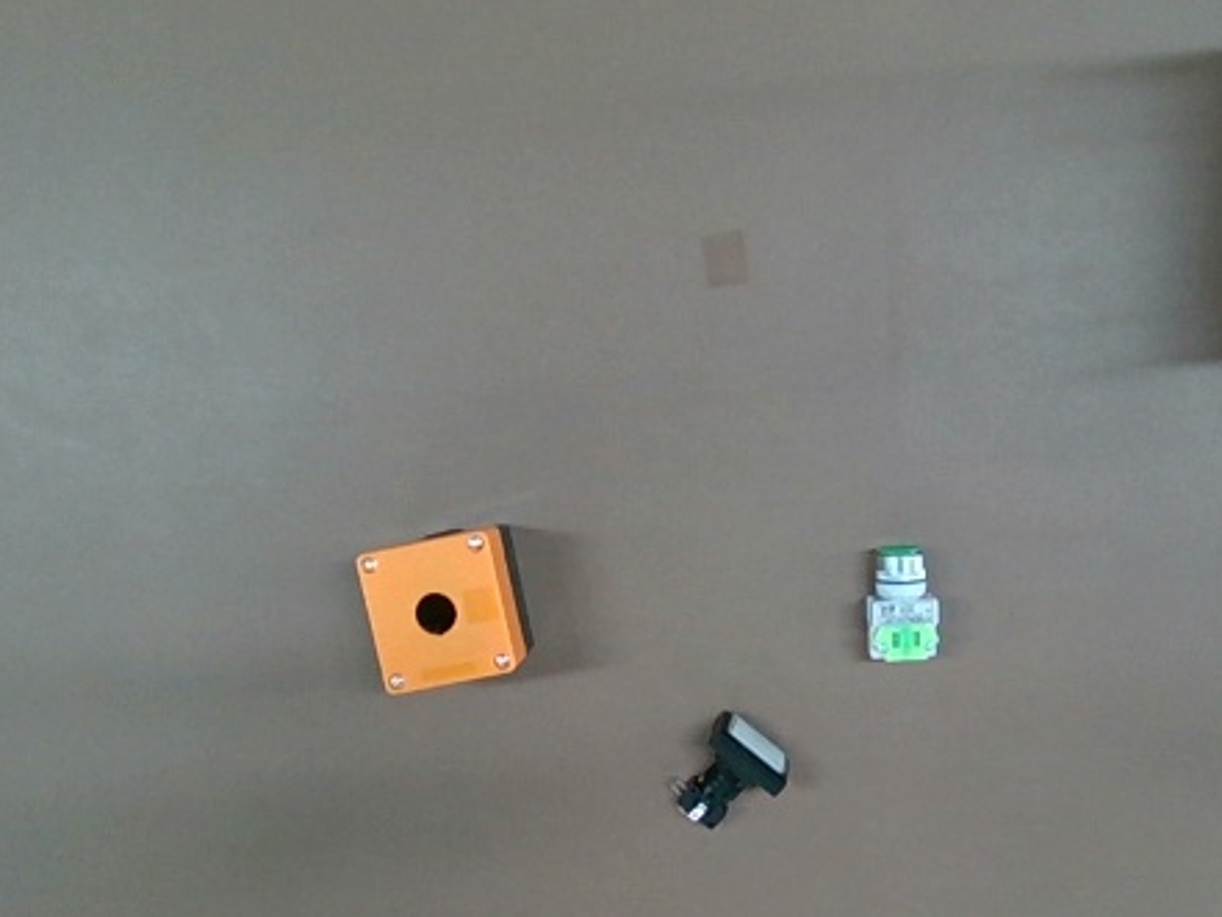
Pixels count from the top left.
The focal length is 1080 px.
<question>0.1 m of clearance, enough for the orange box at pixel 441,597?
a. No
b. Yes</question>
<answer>b.</answer>
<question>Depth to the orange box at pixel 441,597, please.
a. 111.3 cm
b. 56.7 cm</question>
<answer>b.</answer>
